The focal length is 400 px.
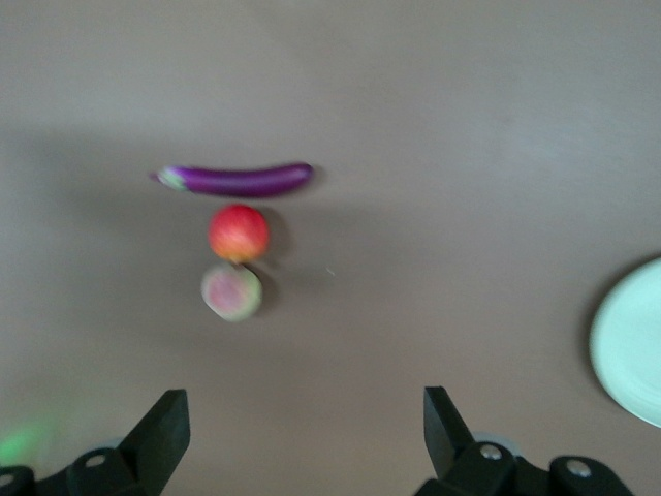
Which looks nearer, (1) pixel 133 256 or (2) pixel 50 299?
(1) pixel 133 256

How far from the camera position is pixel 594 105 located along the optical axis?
18.11 inches

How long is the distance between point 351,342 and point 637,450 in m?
0.395

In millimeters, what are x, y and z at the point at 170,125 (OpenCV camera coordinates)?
(-238, -183, 585)

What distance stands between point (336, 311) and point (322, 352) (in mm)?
69

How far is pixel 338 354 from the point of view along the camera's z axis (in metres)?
0.589

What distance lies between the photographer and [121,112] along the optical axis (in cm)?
60.0

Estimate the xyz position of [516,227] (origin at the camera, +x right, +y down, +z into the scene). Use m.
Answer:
(0.232, -0.028, 0.503)

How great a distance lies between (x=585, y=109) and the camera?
0.463m

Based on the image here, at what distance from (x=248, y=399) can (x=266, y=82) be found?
1.575ft

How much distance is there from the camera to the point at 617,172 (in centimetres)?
46.7

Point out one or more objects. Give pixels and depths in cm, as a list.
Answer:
- green plate (632,347): 48.6 cm

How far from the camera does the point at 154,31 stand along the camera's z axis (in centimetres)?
56.5

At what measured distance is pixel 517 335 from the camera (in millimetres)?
525

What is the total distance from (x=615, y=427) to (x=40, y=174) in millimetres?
932

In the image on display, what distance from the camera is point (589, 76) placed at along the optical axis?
456mm

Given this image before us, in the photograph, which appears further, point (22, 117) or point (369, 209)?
point (22, 117)

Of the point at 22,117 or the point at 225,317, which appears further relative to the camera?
the point at 22,117
